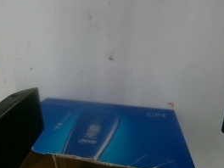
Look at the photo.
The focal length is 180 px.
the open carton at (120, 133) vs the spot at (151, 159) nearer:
The spot at (151, 159)
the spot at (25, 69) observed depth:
356 mm
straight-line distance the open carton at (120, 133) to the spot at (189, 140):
173 mm
